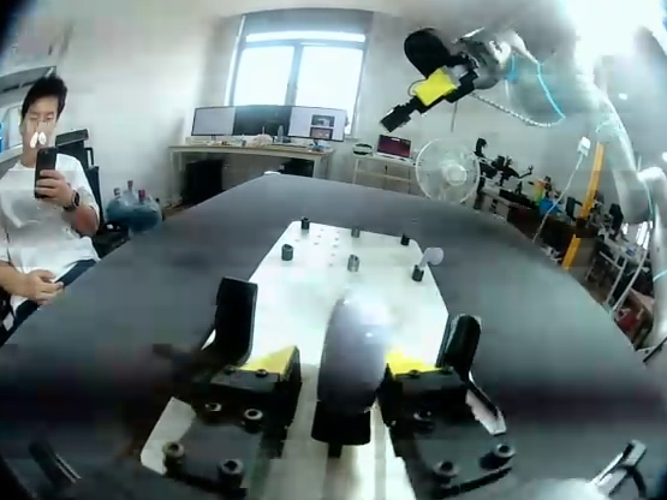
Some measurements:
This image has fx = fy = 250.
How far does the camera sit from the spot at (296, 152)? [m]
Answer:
Approx. 1.97 m.
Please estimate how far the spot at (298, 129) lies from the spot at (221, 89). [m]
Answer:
Approx. 1.34 m.
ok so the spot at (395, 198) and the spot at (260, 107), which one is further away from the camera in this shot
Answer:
The spot at (260, 107).
